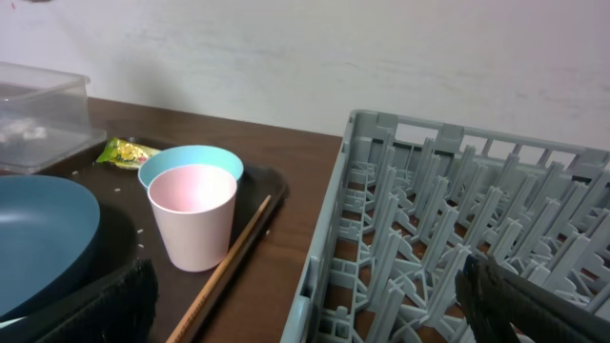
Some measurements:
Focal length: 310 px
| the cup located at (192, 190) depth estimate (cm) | 30.3 |
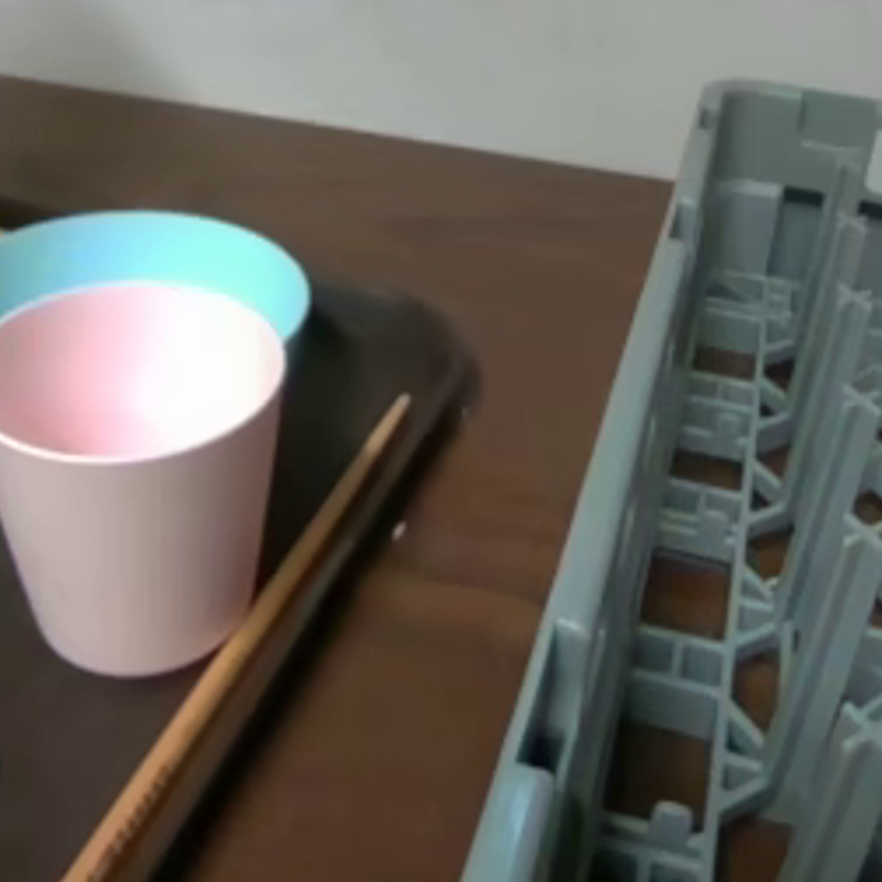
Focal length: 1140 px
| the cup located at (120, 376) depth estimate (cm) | 30.3 |
